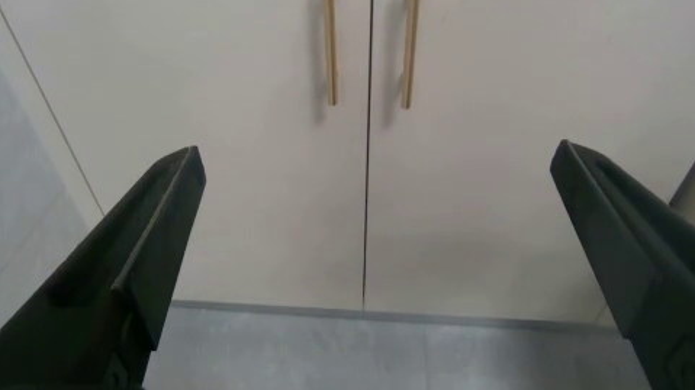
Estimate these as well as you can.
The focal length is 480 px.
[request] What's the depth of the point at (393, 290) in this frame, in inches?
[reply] About 30.2 in from the camera.
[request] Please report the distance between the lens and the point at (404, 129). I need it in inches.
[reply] Its depth is about 21.5 in.
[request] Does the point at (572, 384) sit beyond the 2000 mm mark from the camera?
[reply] no
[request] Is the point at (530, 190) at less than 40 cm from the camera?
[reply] no
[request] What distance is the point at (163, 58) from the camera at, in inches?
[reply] It's 19.7 in away.
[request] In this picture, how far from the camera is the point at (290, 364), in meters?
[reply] Somewhere near 0.860 m.
